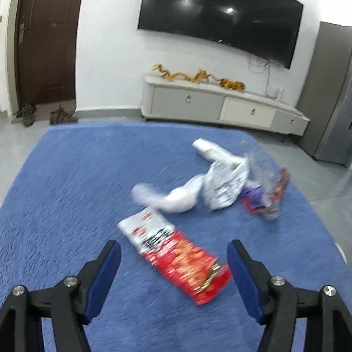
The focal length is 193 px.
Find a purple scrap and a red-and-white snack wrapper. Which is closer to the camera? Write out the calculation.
Purple scrap: at (254, 196), depth ≈ 30.2 cm
Red-and-white snack wrapper: at (173, 253), depth ≈ 21.4 cm
Compare the depths: 21.4 < 30.2
Answer: red-and-white snack wrapper
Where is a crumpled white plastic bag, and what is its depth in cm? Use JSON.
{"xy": [177, 196], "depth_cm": 26.4}
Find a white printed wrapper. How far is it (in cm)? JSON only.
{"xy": [224, 184], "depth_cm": 31.4}
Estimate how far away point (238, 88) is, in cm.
150.6
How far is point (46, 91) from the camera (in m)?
1.725
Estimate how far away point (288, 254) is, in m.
0.252
